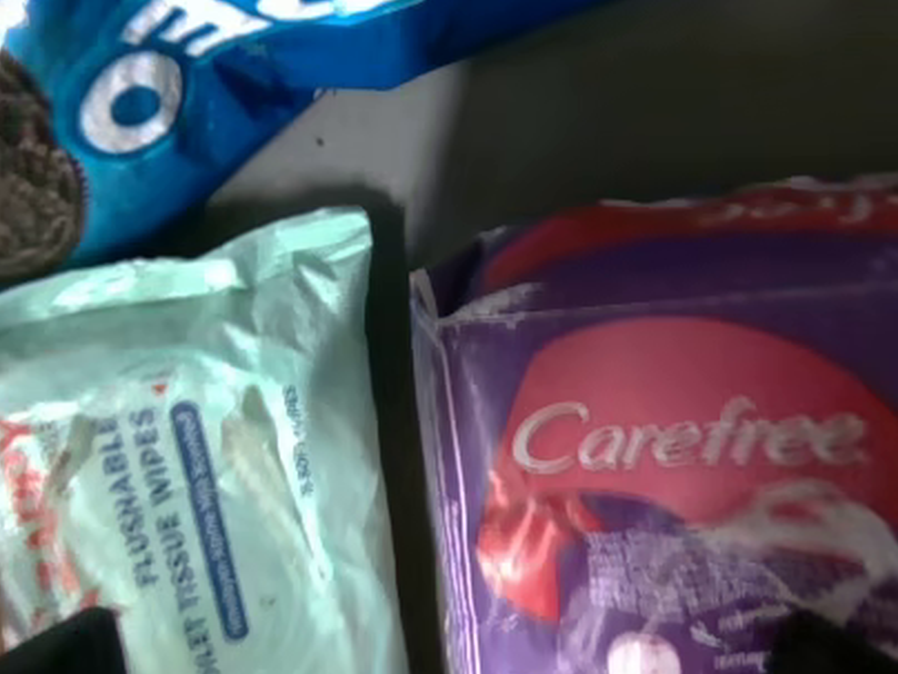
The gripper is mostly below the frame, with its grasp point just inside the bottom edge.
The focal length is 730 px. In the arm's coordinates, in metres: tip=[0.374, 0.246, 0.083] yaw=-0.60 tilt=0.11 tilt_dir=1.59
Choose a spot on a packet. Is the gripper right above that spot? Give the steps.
Packet: at (147, 390)
Going straight down, the gripper lands at: (439, 593)
Error right in the picture: about -0.051 m
Error up in the picture: about 0.022 m
Picture right, in the arm's axes = (cos(yaw), sin(yaw)) = (cos(-0.60), sin(-0.60)) = (0.825, -0.565)
Picture up, in the arm's axes = (-sin(yaw), cos(yaw)) = (0.565, 0.825)
Move = error right * picture right + error up * picture up = -0.051 * (0.825, -0.565) + 0.022 * (0.565, 0.825) = (-0.030, 0.047) m
Target = tip + move = (0.374, 0.246) + (-0.030, 0.047) = (0.344, 0.293) m
Length of the move = sqrt((-0.030)^2 + 0.047^2) = 0.056 m
Lined up (within 0.02 m)? 0.056 >= 0.02, so no
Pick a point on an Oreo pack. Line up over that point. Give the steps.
Oreo pack: at (7, 130)
Going straight down, the gripper lands at: (439, 593)
Error right in the picture: about -0.064 m
Error up in the picture: about 0.064 m
Picture right, in the arm's axes = (cos(yaw), sin(yaw)) = (cos(-0.60), sin(-0.60)) = (0.825, -0.565)
Picture up, in the arm's axes = (-sin(yaw), cos(yaw)) = (0.565, 0.825)
Move = error right * picture right + error up * picture up = -0.064 * (0.825, -0.565) + 0.064 * (0.565, 0.825) = (-0.017, 0.089) m
Target = tip + move = (0.374, 0.246) + (-0.017, 0.089) = (0.357, 0.335) m
Length of the move = sqrt((-0.017)^2 + 0.089^2) = 0.091 m
Lined up already (within 0.02 m)? 0.091 >= 0.02, so no
